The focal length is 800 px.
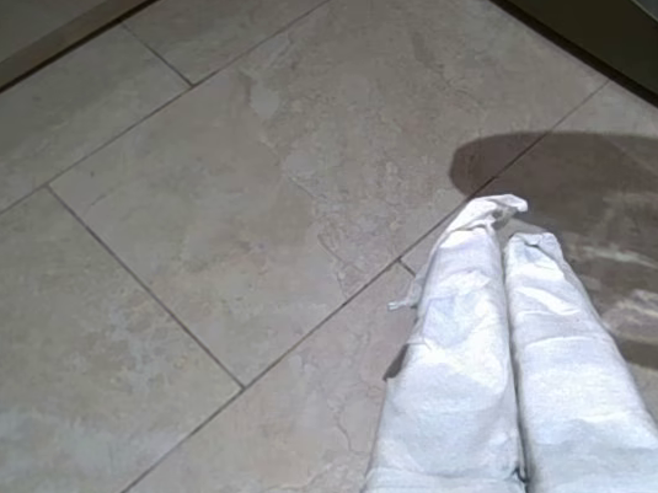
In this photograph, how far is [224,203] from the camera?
89.7 centimetres

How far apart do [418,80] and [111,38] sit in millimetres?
380

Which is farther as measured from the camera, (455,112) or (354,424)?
(455,112)

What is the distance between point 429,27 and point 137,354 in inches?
21.38

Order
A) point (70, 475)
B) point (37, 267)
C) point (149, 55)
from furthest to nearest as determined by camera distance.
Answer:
point (149, 55), point (37, 267), point (70, 475)

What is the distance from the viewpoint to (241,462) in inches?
29.10

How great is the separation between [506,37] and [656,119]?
8.53 inches

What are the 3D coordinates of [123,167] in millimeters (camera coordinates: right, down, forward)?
(-221, -85, 928)

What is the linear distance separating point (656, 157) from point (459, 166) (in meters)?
0.230

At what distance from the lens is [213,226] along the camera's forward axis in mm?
881

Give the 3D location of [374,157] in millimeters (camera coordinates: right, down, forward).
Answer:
(55, -99, 921)

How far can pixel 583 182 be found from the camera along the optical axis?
88.7 centimetres

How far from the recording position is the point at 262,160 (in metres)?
0.926

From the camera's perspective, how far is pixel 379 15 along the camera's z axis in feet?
3.434

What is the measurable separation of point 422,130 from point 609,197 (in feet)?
0.744

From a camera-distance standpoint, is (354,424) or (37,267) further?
(37,267)

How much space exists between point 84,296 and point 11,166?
195 millimetres

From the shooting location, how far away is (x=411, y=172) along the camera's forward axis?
908 mm

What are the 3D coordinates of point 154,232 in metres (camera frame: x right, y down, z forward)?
(-0.180, -0.013, 0.881)

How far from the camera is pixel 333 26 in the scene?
3.407ft

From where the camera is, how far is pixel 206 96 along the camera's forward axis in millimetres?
981

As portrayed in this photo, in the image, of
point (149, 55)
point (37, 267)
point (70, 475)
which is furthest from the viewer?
point (149, 55)

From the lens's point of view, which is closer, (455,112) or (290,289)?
(290,289)
